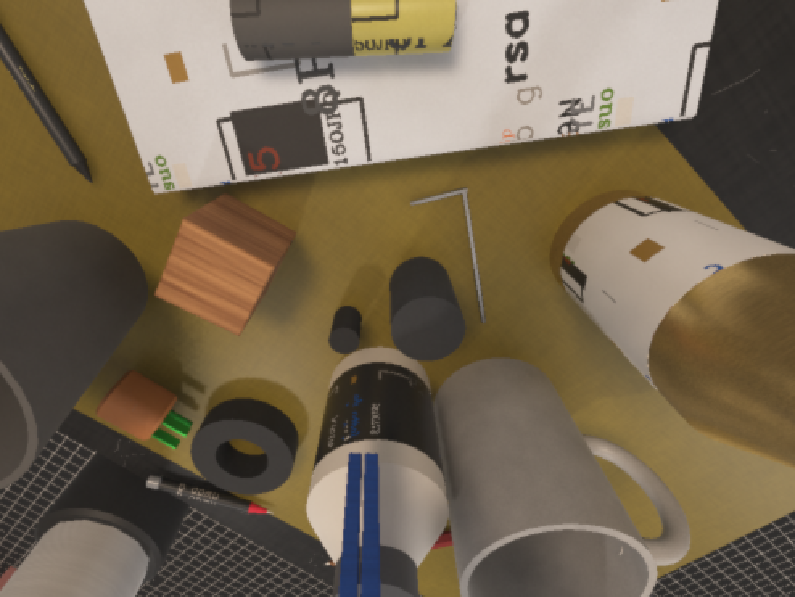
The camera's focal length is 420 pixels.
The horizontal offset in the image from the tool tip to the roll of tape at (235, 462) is 3.3 inches left.
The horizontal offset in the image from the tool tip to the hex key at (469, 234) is 1.9 inches right.
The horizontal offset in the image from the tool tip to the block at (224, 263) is 2.2 inches left.
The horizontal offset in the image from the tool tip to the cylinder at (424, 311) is 0.9 inches right.
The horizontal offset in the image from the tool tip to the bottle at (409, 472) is 0.7 inches right.
